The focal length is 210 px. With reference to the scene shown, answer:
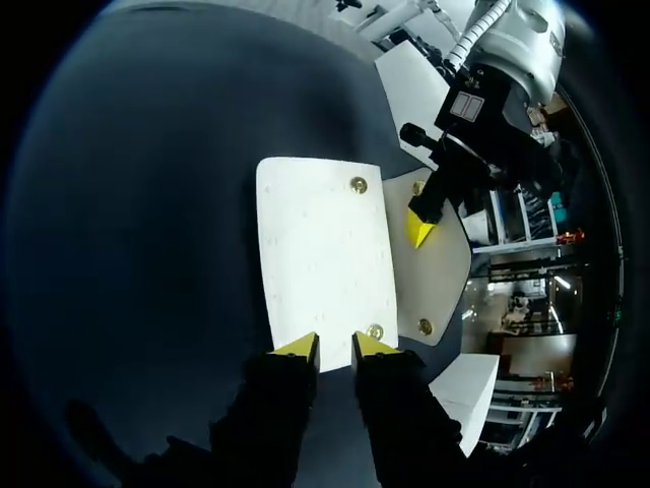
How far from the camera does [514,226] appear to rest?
182.1 centimetres

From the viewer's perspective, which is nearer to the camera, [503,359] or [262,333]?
[262,333]

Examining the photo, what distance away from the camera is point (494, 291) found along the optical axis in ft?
9.309

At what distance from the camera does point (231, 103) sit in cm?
20.4

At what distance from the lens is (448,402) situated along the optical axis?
32.8 cm

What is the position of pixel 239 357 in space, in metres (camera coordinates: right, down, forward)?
(-0.099, 0.108, 0.186)

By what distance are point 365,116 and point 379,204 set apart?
272 millimetres

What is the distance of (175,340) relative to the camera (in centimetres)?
14.8

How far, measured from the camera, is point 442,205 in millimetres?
185

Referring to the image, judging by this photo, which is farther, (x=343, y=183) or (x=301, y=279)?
(x=343, y=183)

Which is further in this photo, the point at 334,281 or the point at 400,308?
the point at 400,308

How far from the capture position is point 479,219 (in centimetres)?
202.5

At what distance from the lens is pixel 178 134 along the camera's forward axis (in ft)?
0.534

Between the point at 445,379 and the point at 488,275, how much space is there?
7.177 feet

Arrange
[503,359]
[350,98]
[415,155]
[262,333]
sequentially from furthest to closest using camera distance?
[503,359]
[415,155]
[350,98]
[262,333]

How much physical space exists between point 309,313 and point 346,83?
0.452 meters

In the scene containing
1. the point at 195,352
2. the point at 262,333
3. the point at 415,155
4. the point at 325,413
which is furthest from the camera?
the point at 415,155

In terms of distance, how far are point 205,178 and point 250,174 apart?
5.2 cm

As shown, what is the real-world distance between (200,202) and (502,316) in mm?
4027

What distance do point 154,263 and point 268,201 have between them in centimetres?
12.5

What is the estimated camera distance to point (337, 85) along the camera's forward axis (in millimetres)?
337

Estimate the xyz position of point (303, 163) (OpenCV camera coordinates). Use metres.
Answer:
(-0.031, -0.086, 0.194)

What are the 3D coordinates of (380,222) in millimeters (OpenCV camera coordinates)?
(47, -32, 222)
